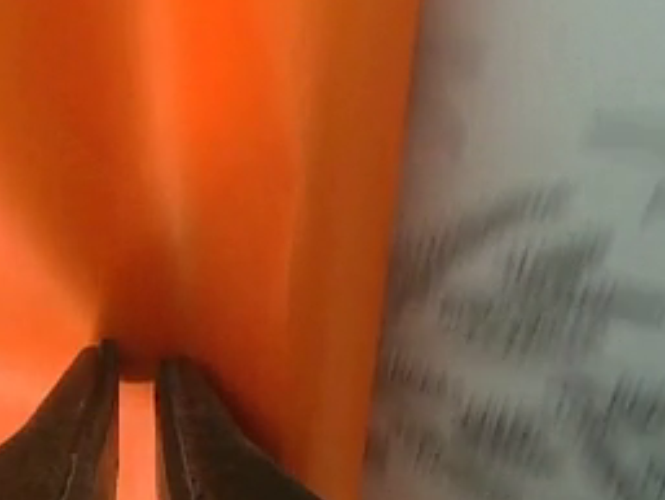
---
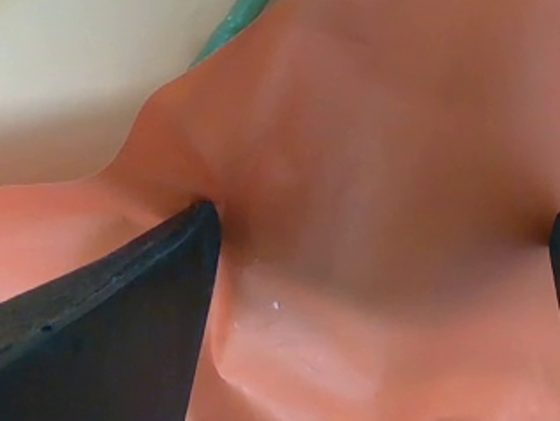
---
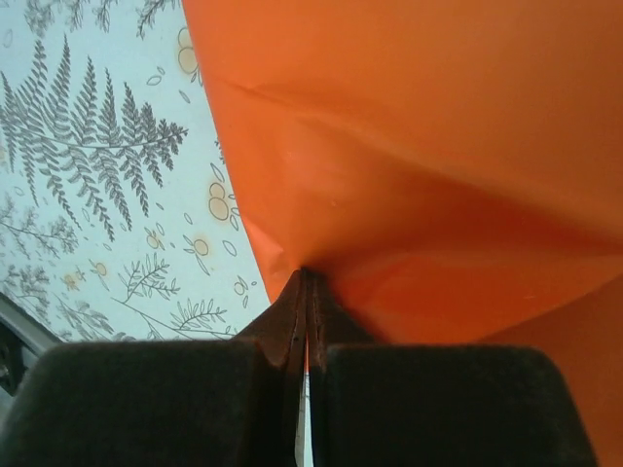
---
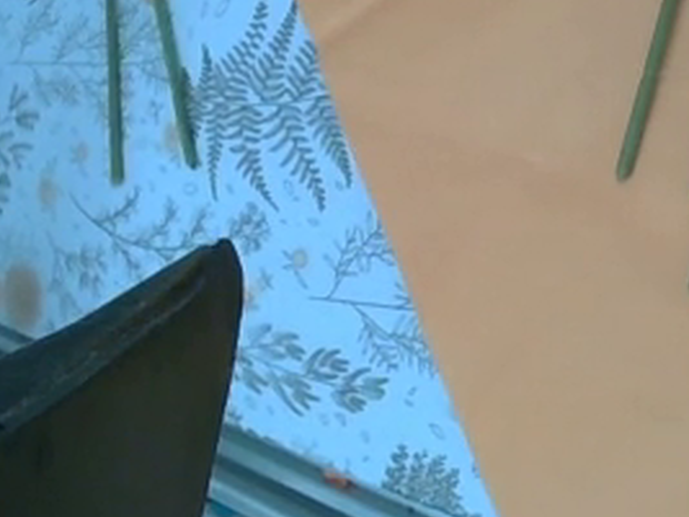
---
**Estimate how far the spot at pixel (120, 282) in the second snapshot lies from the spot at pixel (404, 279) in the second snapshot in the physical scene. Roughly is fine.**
0.07 m

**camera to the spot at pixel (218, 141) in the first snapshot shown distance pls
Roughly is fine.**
Close to 0.12 m.

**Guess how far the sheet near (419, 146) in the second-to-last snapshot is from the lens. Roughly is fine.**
Around 0.11 m.

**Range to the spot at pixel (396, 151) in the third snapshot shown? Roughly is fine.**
The camera is 0.12 m from the spot at pixel (396, 151) in the third snapshot shown.

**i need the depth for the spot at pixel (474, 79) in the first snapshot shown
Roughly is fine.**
About 0.11 m.

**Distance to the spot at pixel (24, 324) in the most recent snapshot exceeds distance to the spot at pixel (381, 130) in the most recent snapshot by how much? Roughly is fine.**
Around 0.20 m, I think.

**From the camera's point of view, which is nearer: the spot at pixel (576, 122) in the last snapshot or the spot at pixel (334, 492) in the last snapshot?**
That would be the spot at pixel (576, 122) in the last snapshot.

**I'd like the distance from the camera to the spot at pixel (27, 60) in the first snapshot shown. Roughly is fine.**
About 0.13 m from the camera.

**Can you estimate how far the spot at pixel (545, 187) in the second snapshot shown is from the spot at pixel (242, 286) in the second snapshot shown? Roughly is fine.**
Straight line: 0.07 m.

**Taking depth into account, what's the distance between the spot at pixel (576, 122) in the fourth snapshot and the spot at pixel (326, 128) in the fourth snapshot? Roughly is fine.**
Around 0.13 m, point to point.

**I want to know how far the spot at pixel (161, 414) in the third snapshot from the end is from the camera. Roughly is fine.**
It's roughly 0.12 m from the lens.

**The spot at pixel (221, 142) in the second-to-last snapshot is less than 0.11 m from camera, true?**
No.

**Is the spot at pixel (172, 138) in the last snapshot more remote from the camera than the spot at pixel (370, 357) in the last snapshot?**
Yes.

